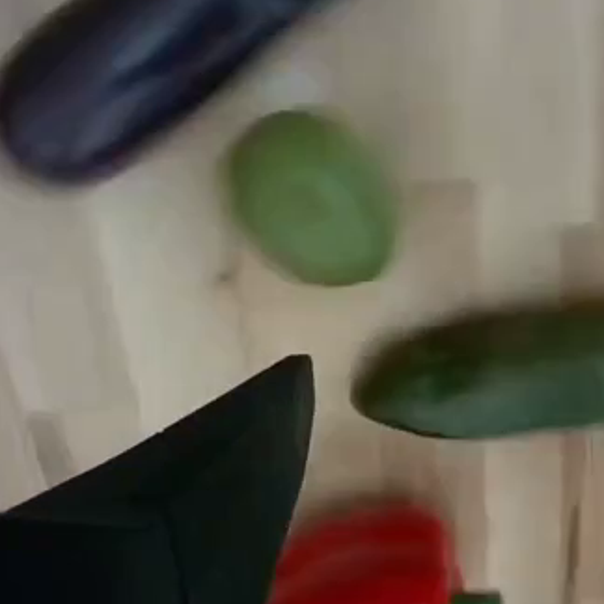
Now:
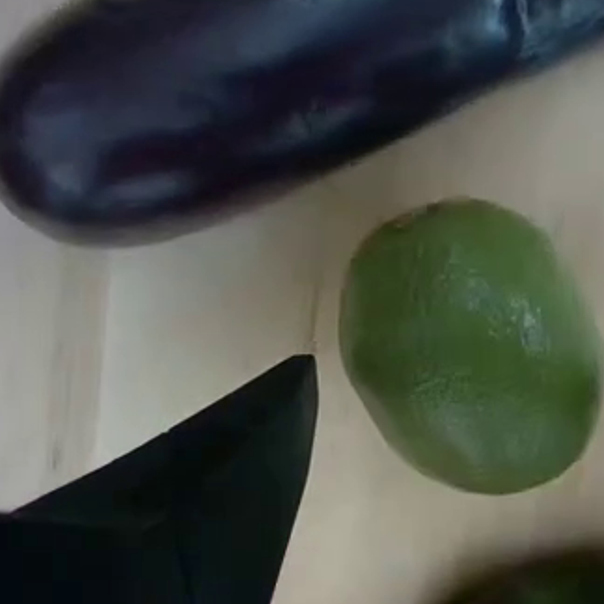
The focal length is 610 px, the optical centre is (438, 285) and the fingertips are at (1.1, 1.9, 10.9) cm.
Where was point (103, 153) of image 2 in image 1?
[67, 130]
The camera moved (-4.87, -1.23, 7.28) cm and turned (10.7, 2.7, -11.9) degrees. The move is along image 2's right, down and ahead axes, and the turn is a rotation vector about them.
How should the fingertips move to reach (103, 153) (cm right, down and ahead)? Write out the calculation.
In image 1: (67, 130)
Lens distortion: small, but there's too little parallax to triangulate reliably
Depth by eye ≈ 9.4 cm
Right of the camera = (x - centre x) · depth / focal length = (103 - 438) · 9.4 / 610 = -5.2 cm
Down from the camera = (y - centre y) · depth / focal length = (153 - 285) · 9.4 / 610 = -2.0 cm
From the fingertips = (right, down, depth) - fingertips = (-5.2, -2.0, 9.4) - (1.1, 1.9, 10.9) = (-6.3, -3.9, -1.5) cm
Between the fingers? no
